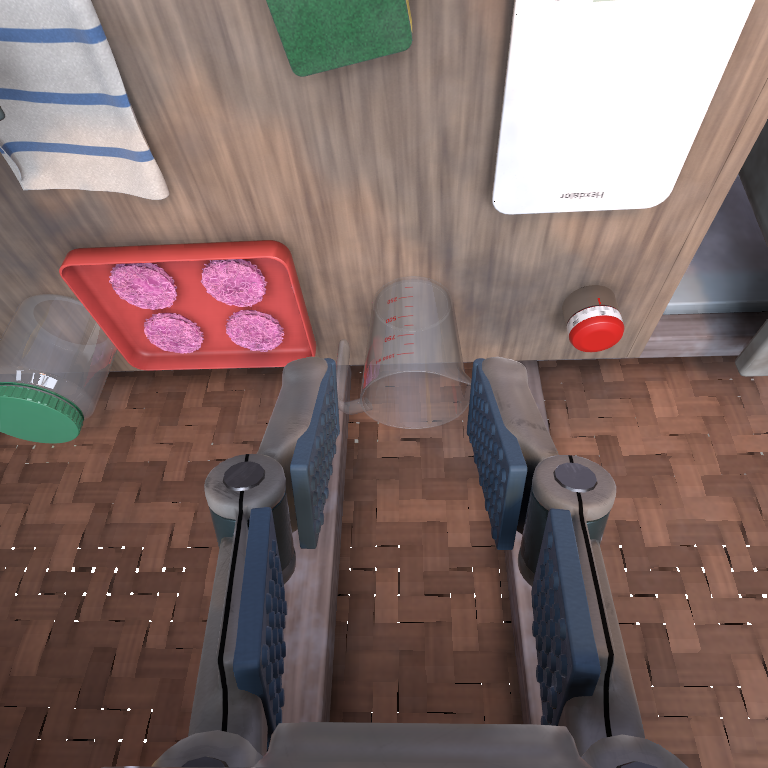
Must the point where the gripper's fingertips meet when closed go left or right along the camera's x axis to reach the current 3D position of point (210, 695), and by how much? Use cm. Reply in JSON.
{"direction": "left", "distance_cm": 2.9}

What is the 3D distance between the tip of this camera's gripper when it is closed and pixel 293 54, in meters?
0.38

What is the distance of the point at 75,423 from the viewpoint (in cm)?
63.4

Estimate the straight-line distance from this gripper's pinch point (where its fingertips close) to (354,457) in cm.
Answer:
67.4

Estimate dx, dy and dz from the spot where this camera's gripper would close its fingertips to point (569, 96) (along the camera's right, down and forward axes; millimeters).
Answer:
(146, -246, 303)

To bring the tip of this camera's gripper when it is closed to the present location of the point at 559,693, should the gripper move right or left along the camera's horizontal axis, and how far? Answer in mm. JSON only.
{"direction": "right", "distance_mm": 20}

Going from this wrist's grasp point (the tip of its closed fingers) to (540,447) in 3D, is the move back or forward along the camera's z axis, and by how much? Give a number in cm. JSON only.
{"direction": "back", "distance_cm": 2.7}

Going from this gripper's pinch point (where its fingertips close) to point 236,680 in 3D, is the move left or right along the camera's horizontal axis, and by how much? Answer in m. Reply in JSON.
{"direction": "left", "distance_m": 0.025}

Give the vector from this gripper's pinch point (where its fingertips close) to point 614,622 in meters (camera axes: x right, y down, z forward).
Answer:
(0.031, 0.026, -0.052)

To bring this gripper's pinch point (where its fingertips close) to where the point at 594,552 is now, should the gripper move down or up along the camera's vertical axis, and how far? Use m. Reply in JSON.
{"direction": "down", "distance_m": 0.019}

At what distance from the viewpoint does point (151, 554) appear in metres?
0.73

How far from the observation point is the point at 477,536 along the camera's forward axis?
719mm

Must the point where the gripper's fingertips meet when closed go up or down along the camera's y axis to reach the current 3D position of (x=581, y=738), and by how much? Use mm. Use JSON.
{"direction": "down", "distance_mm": 36}

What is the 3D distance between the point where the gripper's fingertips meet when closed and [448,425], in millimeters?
689

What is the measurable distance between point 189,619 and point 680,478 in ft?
2.24

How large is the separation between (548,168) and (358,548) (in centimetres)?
51.1

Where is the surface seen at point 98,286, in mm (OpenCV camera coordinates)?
(-347, -119, 653)

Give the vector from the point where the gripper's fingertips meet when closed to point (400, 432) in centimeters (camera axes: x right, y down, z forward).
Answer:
(2.0, 6.3, 68.1)

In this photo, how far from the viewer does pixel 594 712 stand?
0.07 metres

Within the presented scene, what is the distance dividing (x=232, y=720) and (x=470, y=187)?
0.53 meters
